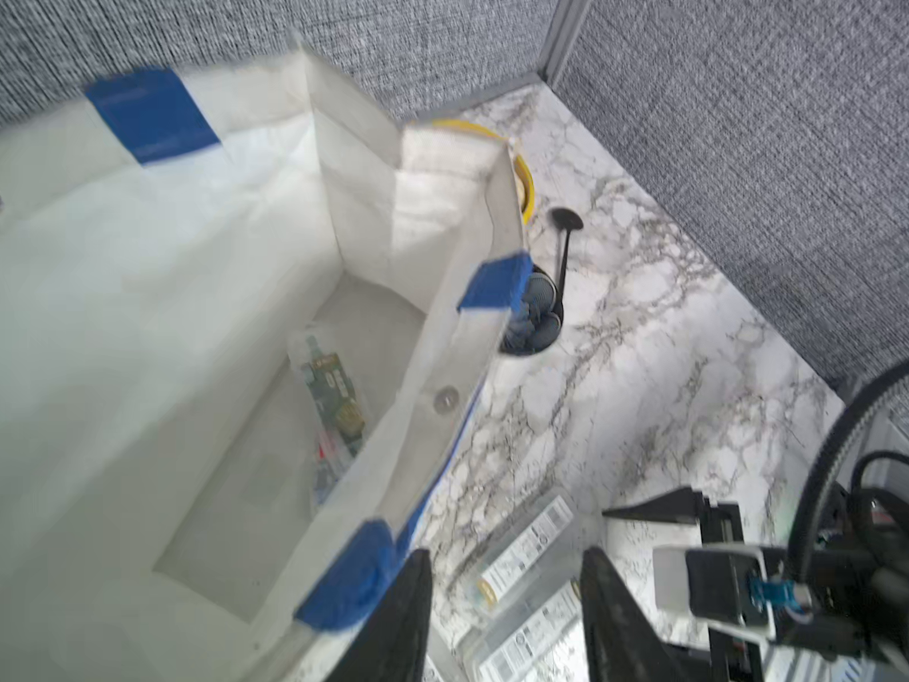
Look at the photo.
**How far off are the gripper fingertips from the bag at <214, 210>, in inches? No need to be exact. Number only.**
10

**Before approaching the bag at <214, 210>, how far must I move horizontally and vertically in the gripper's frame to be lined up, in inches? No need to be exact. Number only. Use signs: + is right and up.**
(-7, 2)

